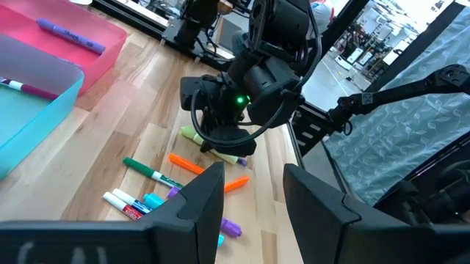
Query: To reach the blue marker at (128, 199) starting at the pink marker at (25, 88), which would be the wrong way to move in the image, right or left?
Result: left
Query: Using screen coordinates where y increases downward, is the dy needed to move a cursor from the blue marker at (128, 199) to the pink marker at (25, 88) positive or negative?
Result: negative
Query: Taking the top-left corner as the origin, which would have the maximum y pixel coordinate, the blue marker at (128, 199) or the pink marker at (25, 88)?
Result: the blue marker
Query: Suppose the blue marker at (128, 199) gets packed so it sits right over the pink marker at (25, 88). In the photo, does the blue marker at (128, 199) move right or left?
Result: left
